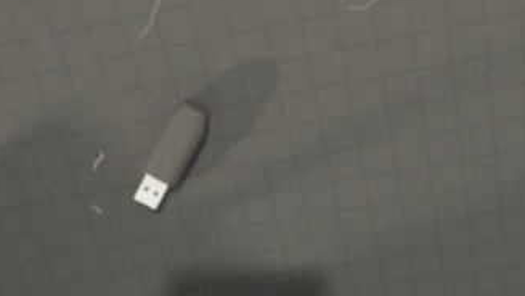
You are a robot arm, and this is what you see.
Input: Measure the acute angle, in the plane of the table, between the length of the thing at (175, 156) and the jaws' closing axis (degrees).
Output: 62
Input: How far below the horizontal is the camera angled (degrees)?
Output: 69
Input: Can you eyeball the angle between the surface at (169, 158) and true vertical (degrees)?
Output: 89
